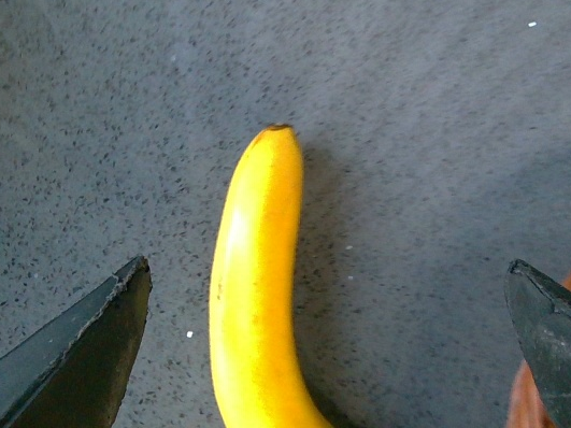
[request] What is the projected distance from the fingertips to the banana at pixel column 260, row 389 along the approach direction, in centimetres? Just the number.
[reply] 3.3
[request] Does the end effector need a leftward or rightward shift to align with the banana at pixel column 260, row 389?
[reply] left
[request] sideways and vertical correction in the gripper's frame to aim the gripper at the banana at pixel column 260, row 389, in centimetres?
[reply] 2.1 to the left / 9.6 down
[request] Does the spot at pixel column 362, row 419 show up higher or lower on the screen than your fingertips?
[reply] lower
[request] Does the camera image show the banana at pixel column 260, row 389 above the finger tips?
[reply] no
